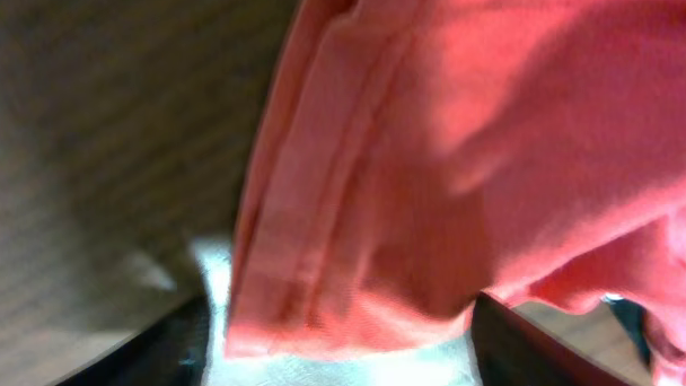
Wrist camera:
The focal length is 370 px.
[request] Seen from the camera, which is farther off, the spot at pixel (x=95, y=272) or the spot at pixel (x=468, y=366)?
(A) the spot at pixel (x=95, y=272)
(B) the spot at pixel (x=468, y=366)
[reply] (B) the spot at pixel (x=468, y=366)
[request] Which one is more in the foreground, the spot at pixel (x=185, y=256) or the spot at pixel (x=644, y=321)?
(A) the spot at pixel (x=185, y=256)
(B) the spot at pixel (x=644, y=321)
[reply] (A) the spot at pixel (x=185, y=256)
[request] Can you tell how far the red hem at (x=283, y=238) is from the camera?
(A) 0.02 meters
(B) 0.17 meters
(C) 0.05 meters
(D) 0.09 meters
[reply] (D) 0.09 meters
[request] Any idea how far the spot at pixel (x=297, y=35) is from the red hem at (x=283, y=238)?
(A) 0.02 meters
(B) 0.05 meters
[reply] (B) 0.05 meters
